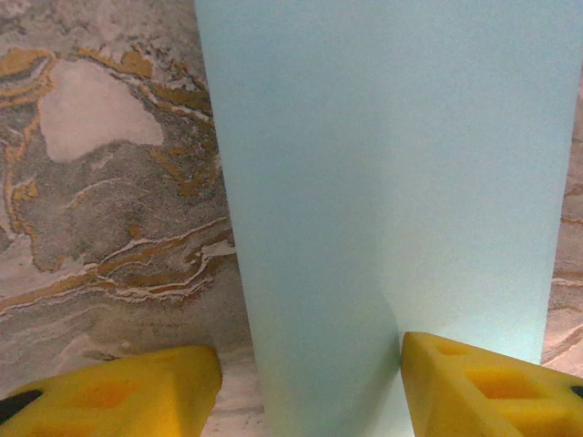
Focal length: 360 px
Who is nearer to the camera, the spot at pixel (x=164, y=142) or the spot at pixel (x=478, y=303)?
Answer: The spot at pixel (x=164, y=142) is in front.
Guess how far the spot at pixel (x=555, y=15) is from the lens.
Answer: 81 mm.
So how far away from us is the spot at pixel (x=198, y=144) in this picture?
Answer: It's about 73 mm away.
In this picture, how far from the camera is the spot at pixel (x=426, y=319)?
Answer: It's about 97 mm away.
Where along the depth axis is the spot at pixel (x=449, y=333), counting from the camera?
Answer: The camera is 101 mm from the spot at pixel (x=449, y=333).
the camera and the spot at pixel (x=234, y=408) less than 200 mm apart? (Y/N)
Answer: Y
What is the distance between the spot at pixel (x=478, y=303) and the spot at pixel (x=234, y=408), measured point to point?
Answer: I'd say 74 mm.
